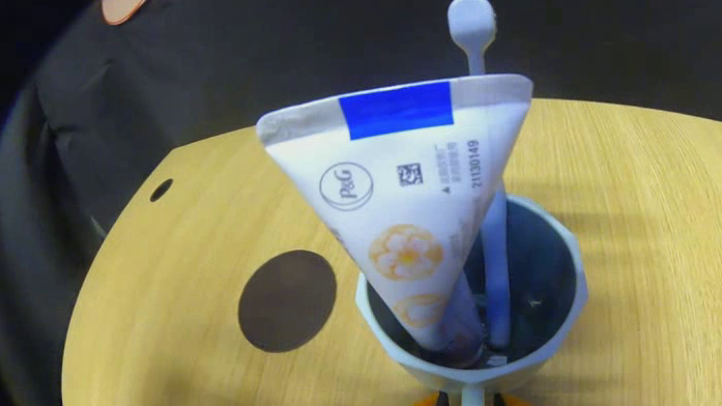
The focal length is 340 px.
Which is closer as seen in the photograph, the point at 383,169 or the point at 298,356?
the point at 383,169

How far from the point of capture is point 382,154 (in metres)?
0.065

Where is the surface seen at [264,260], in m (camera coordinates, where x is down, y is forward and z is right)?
(0.055, 0.293, -0.090)

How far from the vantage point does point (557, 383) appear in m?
0.134

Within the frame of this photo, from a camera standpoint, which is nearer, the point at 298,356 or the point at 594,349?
the point at 594,349

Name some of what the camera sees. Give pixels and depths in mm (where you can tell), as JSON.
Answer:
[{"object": "pale blue cup", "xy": [571, 310], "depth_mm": 83}, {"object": "white toothbrush", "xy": [471, 21]}, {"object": "dark round coaster", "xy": [287, 300], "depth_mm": 251}, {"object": "white toothpaste tube", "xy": [405, 185]}]

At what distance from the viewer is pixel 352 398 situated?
175 millimetres

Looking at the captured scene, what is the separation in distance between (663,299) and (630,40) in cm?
26.8

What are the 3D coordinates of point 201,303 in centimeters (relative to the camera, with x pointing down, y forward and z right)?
(9.8, 28.6, -16.3)

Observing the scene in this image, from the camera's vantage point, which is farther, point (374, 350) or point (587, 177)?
point (587, 177)

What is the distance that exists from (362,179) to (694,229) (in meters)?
0.265

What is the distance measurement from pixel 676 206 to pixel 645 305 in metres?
0.113

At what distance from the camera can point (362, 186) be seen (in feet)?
0.225

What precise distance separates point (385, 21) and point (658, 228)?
1.080 feet

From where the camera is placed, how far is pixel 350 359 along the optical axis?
0.195 metres

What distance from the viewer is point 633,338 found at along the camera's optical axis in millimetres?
131

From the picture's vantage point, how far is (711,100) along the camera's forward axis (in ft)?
0.632

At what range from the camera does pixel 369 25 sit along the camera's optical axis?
0.306 m
